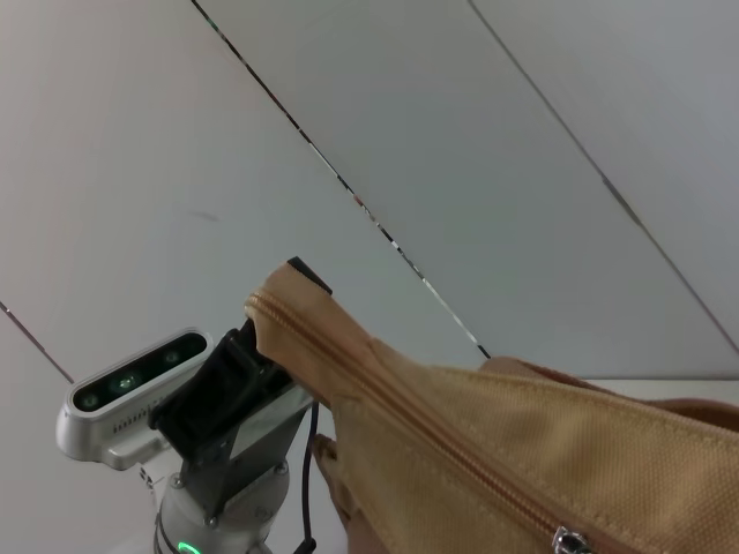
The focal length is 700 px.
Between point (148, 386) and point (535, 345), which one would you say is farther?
point (535, 345)

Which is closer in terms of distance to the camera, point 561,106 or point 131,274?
point 561,106

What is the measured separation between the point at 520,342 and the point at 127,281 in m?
0.48

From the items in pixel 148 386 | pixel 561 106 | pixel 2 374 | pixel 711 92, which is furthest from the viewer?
pixel 2 374

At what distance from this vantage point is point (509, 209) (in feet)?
2.32

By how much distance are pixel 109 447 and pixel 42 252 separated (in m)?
0.56

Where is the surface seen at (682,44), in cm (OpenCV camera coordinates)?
(19.9, -15.3, 46.0)

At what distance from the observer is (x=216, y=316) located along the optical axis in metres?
0.86

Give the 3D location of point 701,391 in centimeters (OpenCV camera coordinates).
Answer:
(30.0, 10.5, 65.4)

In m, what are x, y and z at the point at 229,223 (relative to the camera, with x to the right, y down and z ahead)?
(-0.186, -0.070, 0.879)

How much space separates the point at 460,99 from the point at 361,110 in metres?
0.16

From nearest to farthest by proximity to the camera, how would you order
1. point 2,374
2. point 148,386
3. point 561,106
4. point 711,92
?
point 148,386 < point 711,92 < point 561,106 < point 2,374

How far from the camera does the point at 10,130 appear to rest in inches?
31.98

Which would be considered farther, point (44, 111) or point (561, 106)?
point (44, 111)

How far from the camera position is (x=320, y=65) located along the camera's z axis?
78.7cm

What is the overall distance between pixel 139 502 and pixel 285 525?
0.585 ft

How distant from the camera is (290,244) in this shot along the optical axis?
0.90m

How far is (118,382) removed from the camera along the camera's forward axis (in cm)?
33.3

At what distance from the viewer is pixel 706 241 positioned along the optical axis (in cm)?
55.3

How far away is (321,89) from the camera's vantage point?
817 millimetres

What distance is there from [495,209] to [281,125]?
1.098 ft

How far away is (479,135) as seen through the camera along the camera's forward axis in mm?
667

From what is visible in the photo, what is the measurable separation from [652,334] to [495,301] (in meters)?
0.21
